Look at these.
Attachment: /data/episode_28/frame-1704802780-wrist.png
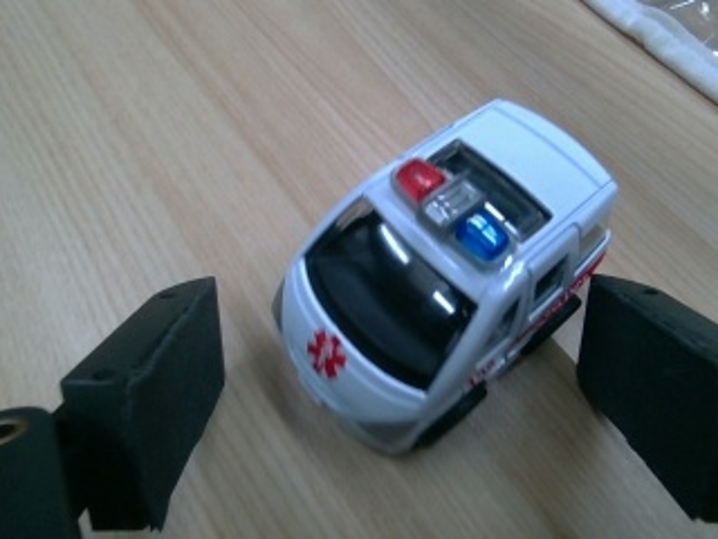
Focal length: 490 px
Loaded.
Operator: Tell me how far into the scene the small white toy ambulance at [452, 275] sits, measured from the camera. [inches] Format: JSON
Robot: {"value_in": 3.2}
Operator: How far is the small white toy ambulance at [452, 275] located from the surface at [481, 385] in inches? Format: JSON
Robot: {"value_in": 1.1}
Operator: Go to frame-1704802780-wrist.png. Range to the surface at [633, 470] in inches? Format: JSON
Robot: {"value_in": 3.8}
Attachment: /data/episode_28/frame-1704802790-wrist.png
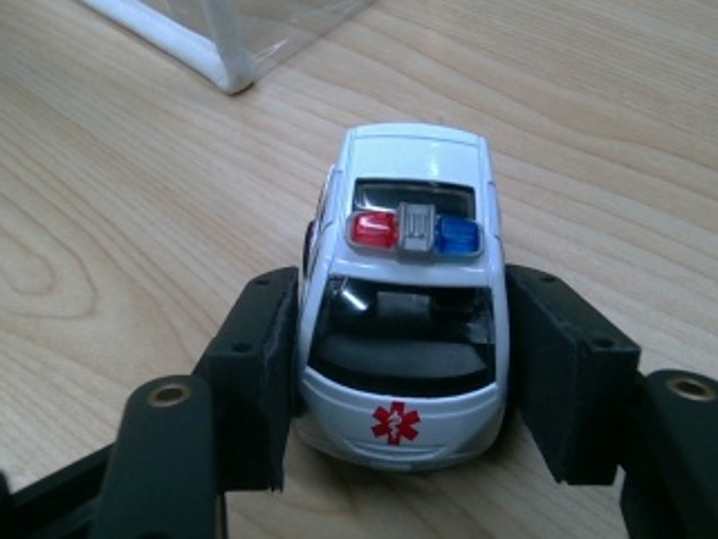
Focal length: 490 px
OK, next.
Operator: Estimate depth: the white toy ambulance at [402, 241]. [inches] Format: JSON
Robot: {"value_in": 3.1}
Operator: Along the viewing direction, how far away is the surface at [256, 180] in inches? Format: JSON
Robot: {"value_in": 5.5}
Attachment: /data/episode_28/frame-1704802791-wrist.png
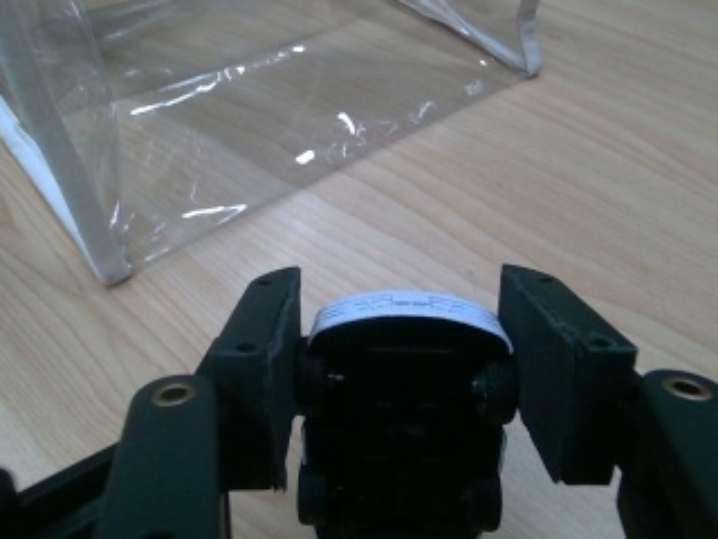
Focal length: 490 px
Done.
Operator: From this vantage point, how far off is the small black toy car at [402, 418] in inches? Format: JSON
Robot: {"value_in": 3.4}
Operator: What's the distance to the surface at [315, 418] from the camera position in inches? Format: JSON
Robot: {"value_in": 3.5}
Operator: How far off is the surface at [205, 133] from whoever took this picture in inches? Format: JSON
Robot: {"value_in": 9.4}
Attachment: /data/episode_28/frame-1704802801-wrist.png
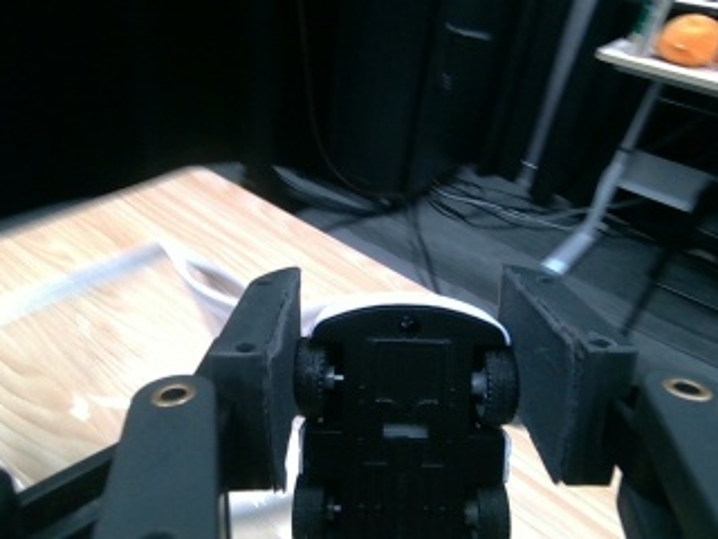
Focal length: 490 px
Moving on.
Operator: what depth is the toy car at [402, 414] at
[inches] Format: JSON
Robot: {"value_in": 3.4}
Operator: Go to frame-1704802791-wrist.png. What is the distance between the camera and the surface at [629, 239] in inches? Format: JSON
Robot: {"value_in": 8.1}
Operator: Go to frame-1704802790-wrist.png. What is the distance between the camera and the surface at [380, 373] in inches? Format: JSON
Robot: {"value_in": 3.0}
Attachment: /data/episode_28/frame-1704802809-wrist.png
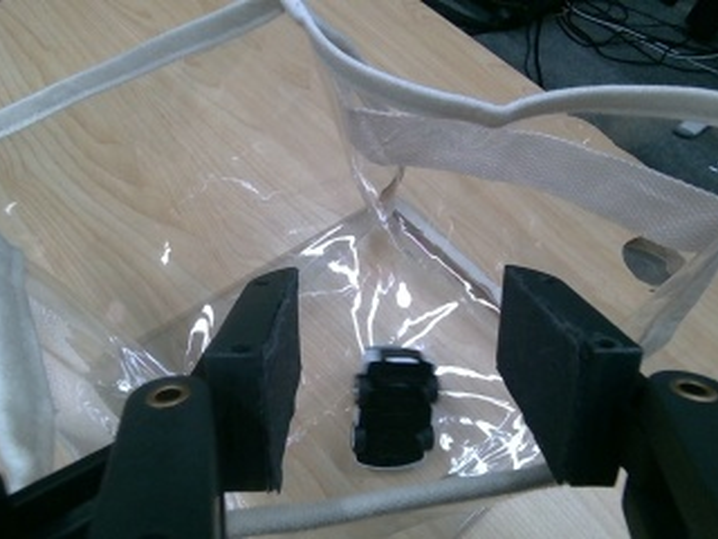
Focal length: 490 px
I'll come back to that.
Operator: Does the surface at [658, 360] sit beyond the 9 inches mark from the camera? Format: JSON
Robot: {"value": true}
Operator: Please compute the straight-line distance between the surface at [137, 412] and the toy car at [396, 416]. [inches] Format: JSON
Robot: {"value_in": 7.6}
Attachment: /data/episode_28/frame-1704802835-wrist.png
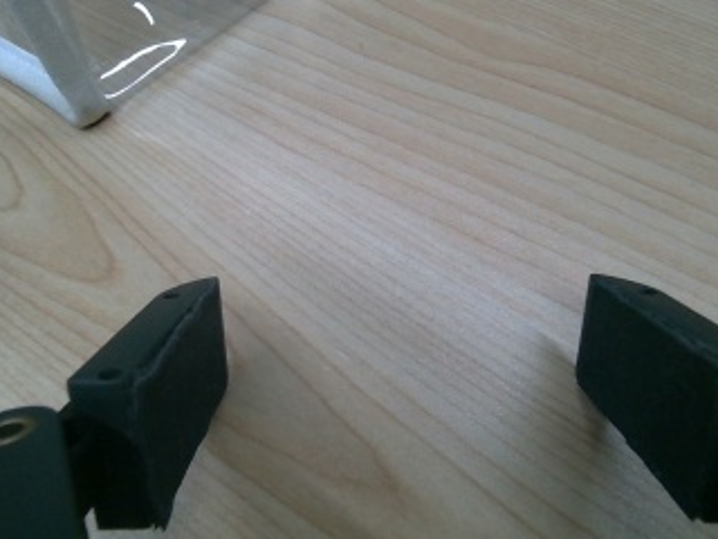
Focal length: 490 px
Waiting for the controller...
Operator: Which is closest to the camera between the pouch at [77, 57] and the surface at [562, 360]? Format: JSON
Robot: {"value": "surface at [562, 360]"}
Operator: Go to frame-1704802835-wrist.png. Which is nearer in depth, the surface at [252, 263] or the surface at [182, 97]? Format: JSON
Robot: {"value": "surface at [252, 263]"}
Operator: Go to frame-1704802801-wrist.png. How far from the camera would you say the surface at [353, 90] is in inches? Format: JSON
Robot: {"value_in": 59.8}
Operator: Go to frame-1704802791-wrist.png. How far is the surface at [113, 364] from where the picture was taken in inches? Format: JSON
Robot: {"value_in": 6.5}
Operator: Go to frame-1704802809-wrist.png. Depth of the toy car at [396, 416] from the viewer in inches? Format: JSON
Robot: {"value_in": 9.5}
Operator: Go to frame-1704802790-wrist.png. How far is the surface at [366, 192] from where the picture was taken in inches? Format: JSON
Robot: {"value_in": 3.4}
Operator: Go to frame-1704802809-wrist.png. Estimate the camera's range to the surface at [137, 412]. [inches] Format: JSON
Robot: {"value_in": 2.4}
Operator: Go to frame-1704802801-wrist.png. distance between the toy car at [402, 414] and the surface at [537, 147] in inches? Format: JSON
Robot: {"value_in": 83.2}
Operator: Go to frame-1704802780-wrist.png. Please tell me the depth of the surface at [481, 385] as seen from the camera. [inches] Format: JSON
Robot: {"value_in": 3.8}
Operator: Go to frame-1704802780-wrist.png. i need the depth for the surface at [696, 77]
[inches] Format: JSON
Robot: {"value_in": 5.9}
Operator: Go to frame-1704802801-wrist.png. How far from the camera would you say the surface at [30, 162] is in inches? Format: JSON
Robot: {"value_in": 45.3}
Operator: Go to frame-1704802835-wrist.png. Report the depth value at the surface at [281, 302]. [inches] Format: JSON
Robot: {"value_in": 4.5}
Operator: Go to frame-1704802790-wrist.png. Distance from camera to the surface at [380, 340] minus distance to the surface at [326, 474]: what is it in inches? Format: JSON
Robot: {"value_in": -0.8}
